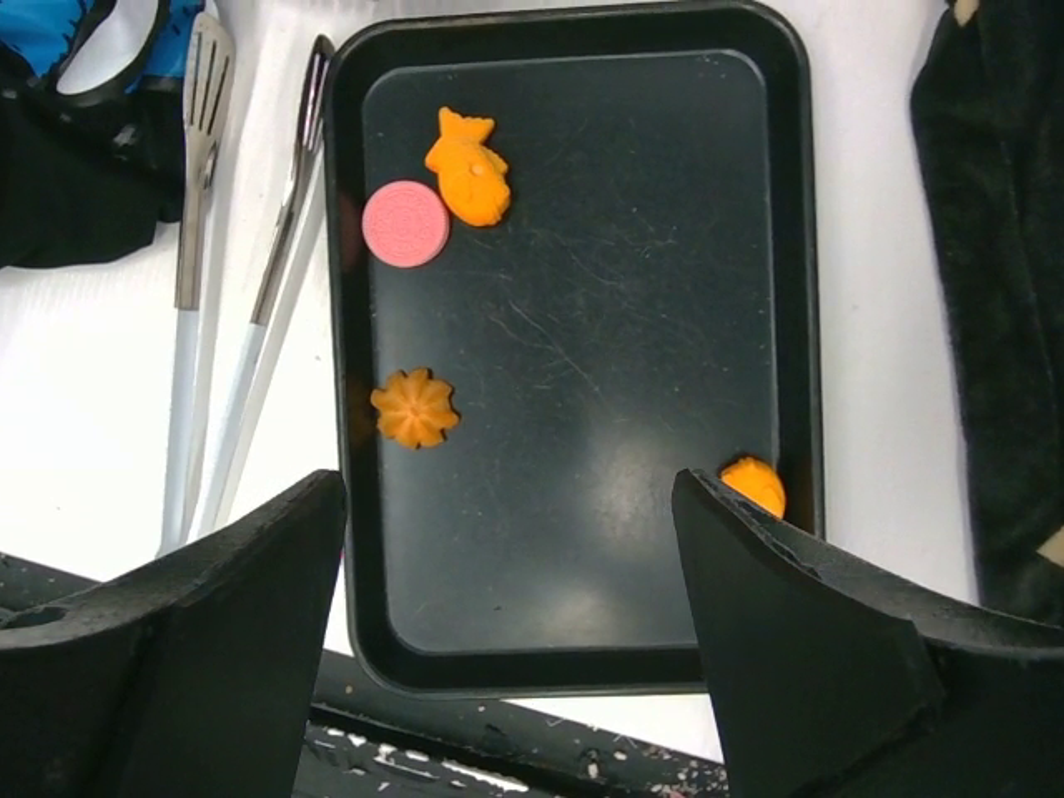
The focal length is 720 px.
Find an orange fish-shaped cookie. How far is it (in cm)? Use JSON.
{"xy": [467, 165], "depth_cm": 36.2}
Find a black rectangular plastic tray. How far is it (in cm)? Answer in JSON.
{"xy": [609, 316], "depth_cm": 37.8}
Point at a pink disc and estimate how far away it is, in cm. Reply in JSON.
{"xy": [403, 215], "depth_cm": 37.4}
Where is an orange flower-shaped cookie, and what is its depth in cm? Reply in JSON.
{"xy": [418, 416], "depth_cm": 37.3}
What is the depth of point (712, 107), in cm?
37.2
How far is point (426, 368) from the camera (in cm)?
38.2
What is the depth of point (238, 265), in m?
0.38
